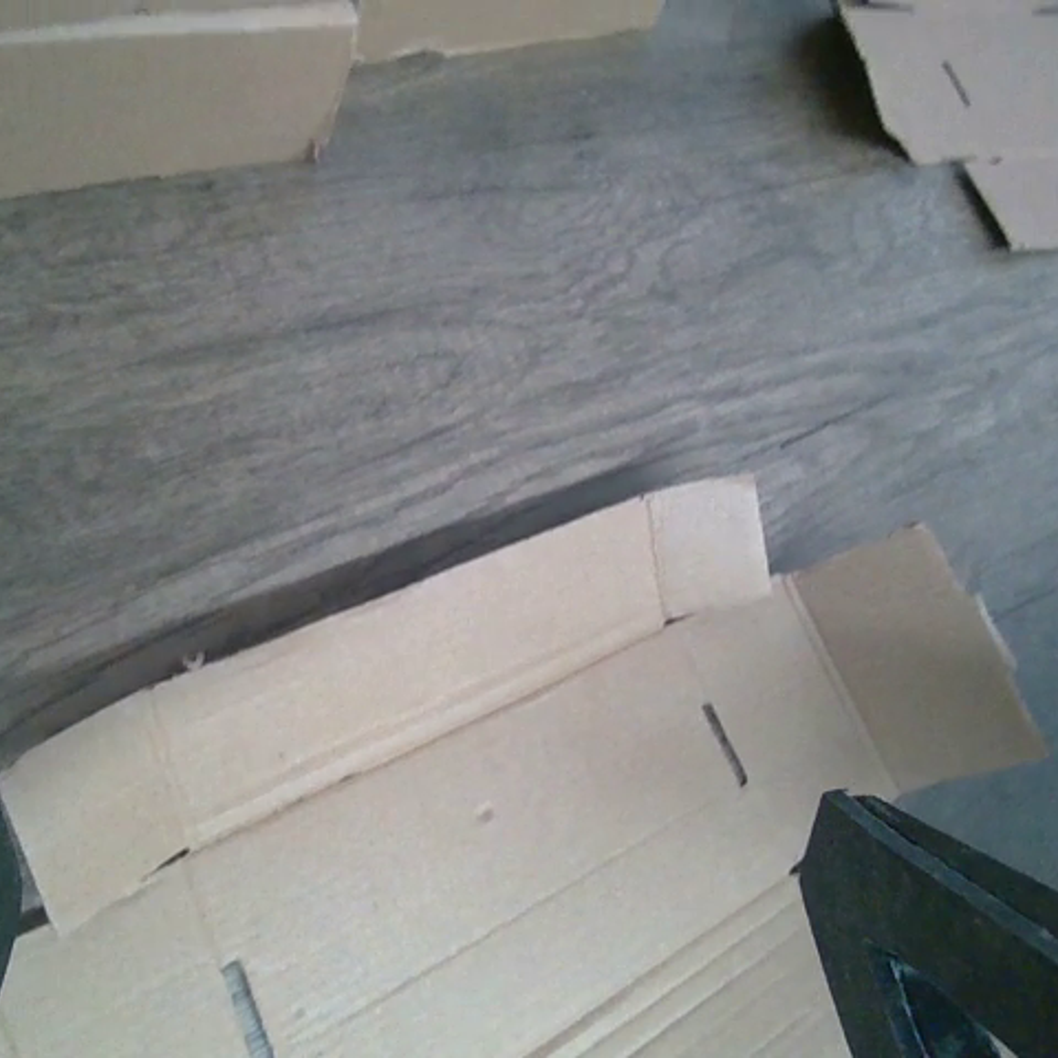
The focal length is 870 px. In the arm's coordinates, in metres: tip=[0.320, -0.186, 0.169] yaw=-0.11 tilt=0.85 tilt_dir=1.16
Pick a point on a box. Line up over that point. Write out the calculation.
Box: pixel (492, 814)
Spot straight below the gripper: (227, 860)
Gap right in the image ≈ 0.079 m
Gap up in the image ≈ 0.013 m
Image right, in the arm's axes = (cos(yaw), sin(yaw)) = (cos(-0.11), sin(-0.11)) = (0.994, -0.110)
Image up, in the arm's axes = (-sin(yaw), cos(yaw)) = (0.110, 0.994)
Move = gap right × image right + gap up × image up = 0.079 × (0.994, -0.110) + 0.013 × (0.110, 0.994) = (0.080, 0.004) m
New position = tip + move = (0.320, -0.186) + (0.080, 0.004) = (0.400, -0.182) m
Distance to move = √(0.080² + 0.004²) = 0.080 m
Lined up before the move (within 0.02 m)? 0.080 ≥ 0.02, so no
